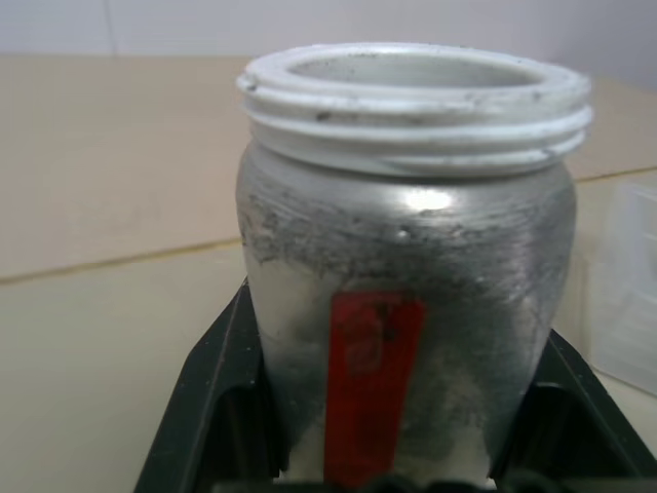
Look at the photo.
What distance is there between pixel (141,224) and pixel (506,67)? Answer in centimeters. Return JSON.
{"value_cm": 19.4}

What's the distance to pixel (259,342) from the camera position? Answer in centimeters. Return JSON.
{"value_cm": 6.6}

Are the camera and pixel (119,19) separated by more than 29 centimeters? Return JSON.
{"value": true}

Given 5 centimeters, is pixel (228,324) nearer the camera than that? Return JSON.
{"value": false}

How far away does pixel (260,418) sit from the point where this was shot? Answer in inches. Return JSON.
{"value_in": 2.4}

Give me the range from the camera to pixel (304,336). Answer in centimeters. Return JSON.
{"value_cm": 5.5}

